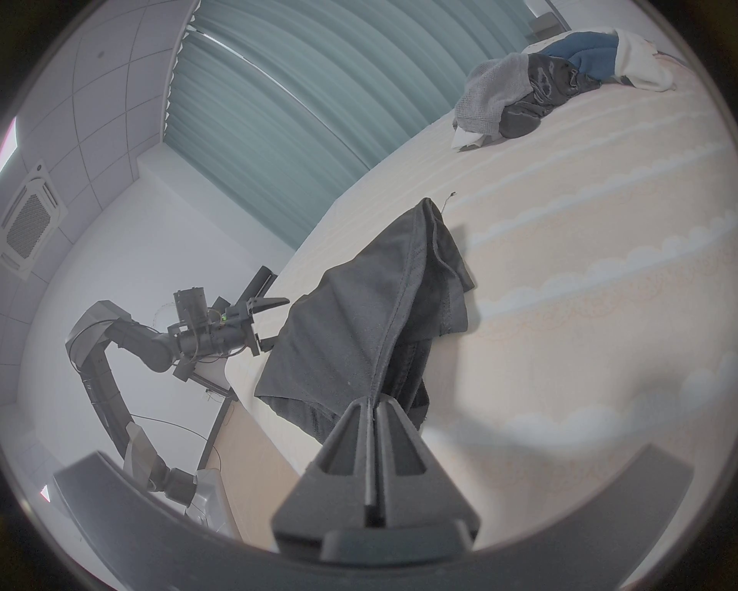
Could you estimate how far the spot at column 218, row 417 is from the camera? Tell me briefly. -> I'd estimate 1.8 meters.
I want to know how far the spot at column 364, row 272 is from the spot at column 206, row 396. Tell me briefly. -> Roughly 2.8 meters in a straight line.
Quick one: the spot at column 428, row 152 or the spot at column 253, row 277, which is farther out from the camera? Tell me briefly. -> The spot at column 253, row 277, it's more distant.
What's the distance to the spot at column 283, row 191 from the camera position? Tell me briefly. -> Close to 1.9 meters.
